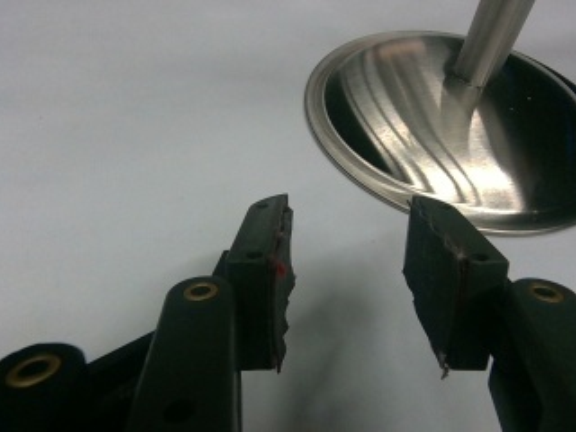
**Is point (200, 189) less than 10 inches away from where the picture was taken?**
Yes

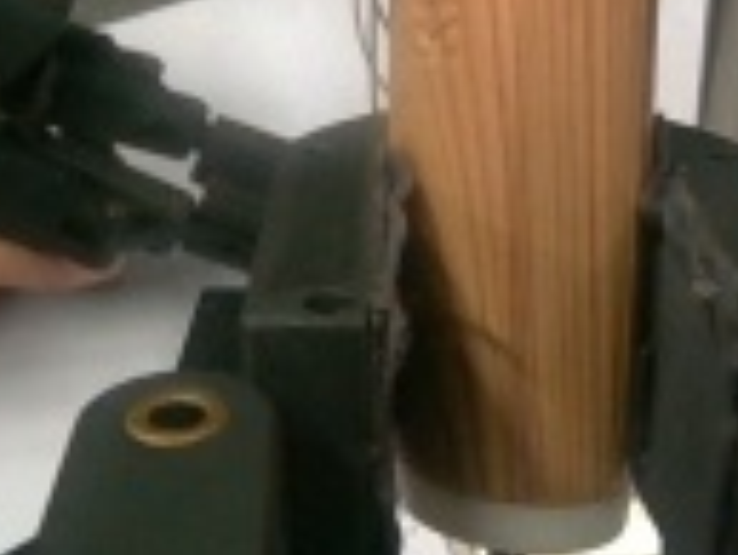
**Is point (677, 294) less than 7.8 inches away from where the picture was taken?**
Yes

